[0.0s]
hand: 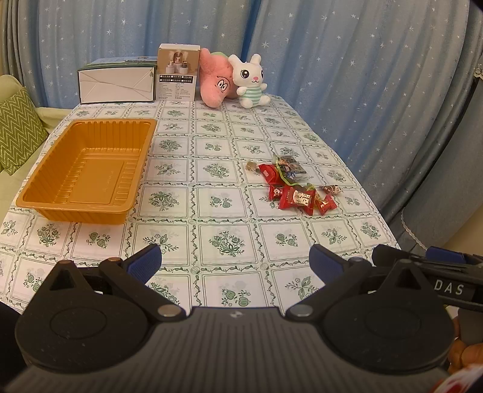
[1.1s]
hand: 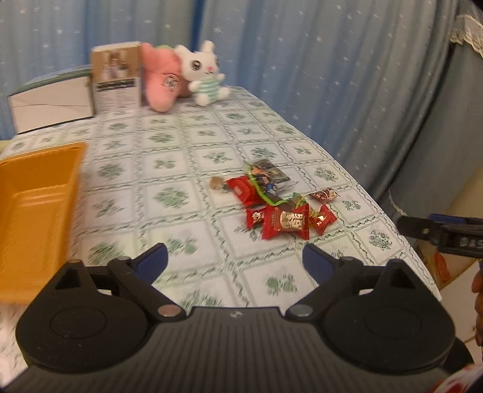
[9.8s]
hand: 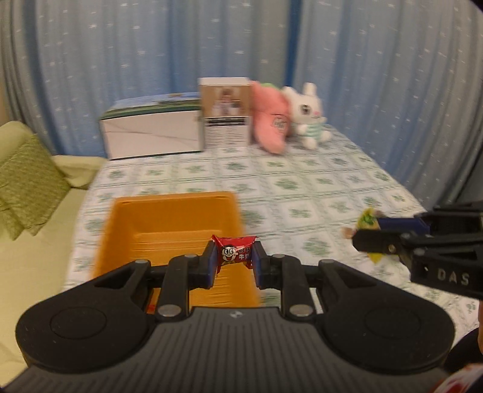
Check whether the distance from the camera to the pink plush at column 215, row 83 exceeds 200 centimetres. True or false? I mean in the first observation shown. false
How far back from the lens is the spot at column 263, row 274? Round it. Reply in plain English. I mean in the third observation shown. Close to 10 centimetres.
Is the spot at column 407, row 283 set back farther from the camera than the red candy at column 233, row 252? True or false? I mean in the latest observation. true
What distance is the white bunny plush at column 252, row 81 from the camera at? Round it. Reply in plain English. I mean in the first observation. 68 centimetres.
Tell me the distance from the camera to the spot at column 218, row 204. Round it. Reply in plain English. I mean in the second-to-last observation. Roughly 34 centimetres.
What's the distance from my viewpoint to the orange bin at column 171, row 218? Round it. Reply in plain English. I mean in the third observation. About 38 centimetres.
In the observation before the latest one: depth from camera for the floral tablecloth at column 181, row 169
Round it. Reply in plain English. The depth is 39 centimetres.
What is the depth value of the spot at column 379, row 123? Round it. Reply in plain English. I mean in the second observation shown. Roughly 96 centimetres.
